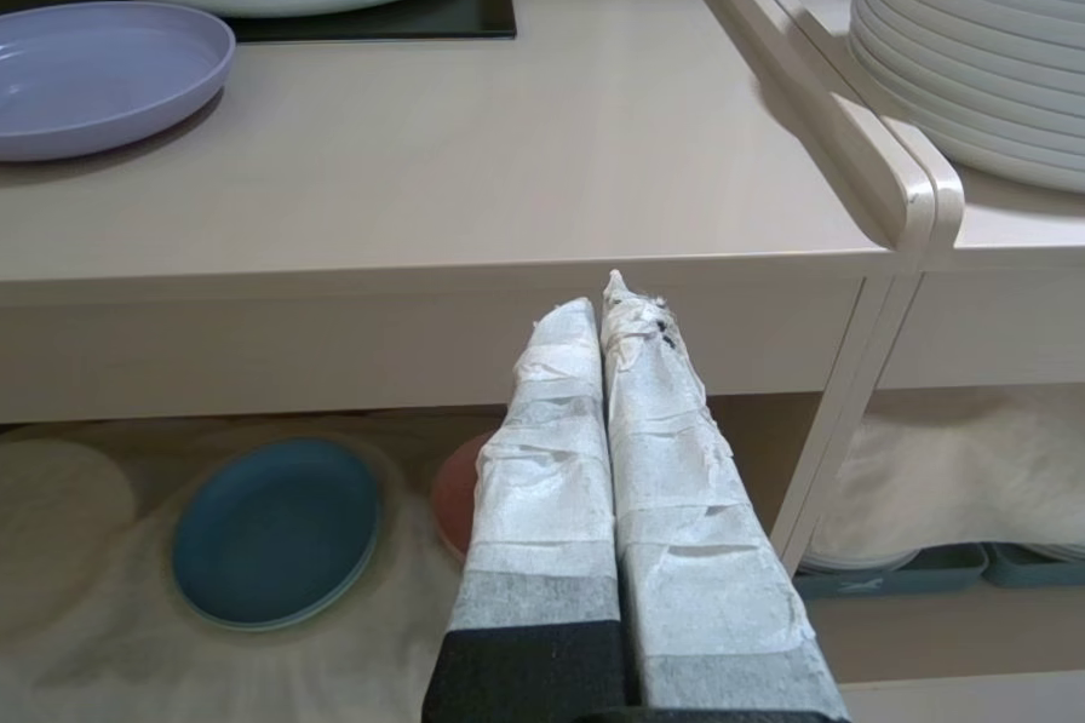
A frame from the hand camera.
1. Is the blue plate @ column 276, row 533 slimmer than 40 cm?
yep
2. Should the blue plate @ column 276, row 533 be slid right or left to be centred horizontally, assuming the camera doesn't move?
right
